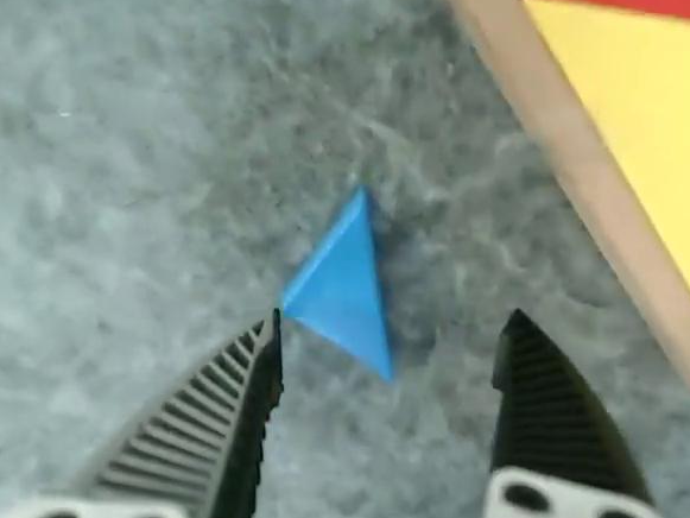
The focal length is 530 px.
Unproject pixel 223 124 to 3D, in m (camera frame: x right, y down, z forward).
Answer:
(-0.028, -0.031, 0.124)

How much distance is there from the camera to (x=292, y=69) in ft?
0.40

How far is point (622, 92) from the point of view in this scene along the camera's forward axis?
4.48 inches

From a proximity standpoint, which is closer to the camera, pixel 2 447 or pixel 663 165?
pixel 663 165

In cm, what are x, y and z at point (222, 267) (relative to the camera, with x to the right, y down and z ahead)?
(-3.0, 0.2, 13.3)

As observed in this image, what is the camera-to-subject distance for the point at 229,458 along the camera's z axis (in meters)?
0.08

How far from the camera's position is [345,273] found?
0.13 meters

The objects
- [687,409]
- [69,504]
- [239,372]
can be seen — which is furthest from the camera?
[687,409]

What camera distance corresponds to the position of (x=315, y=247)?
5.18 inches

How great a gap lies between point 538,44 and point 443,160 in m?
0.03

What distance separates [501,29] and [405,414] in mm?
96

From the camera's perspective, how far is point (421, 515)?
15.4cm

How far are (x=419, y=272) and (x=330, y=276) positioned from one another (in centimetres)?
2.3

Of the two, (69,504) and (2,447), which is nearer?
(69,504)

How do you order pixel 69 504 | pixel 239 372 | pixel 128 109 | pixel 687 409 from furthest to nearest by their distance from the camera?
pixel 687 409
pixel 128 109
pixel 239 372
pixel 69 504

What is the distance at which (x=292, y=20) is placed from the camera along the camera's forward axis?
0.12m

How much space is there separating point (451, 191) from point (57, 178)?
9.3cm

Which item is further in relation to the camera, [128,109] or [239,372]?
[128,109]

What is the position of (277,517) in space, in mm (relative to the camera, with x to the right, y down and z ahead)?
(-19, 74, 154)

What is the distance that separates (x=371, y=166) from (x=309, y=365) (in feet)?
0.18

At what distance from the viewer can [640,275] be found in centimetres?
12.4

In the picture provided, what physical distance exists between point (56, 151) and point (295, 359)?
7.6 cm

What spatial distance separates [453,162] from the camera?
0.13 meters
